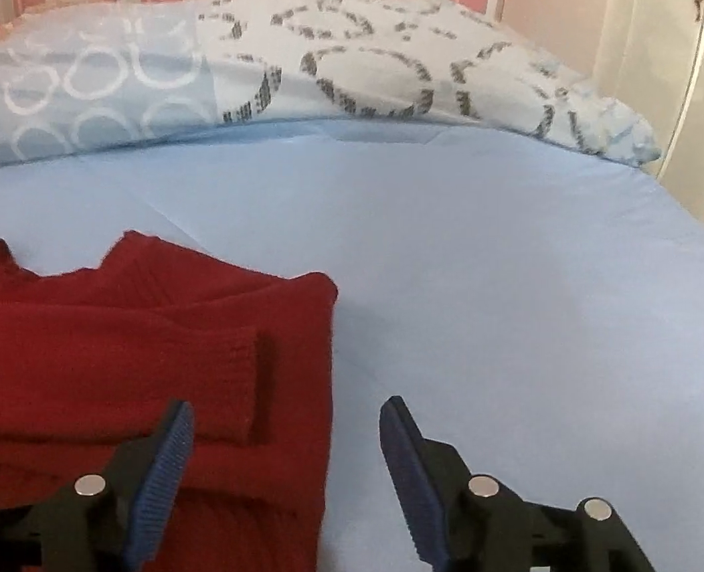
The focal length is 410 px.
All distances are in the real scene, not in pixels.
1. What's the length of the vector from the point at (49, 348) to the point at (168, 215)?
173 mm
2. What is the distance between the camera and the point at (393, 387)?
250 mm
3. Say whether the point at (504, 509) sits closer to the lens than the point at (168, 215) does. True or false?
true
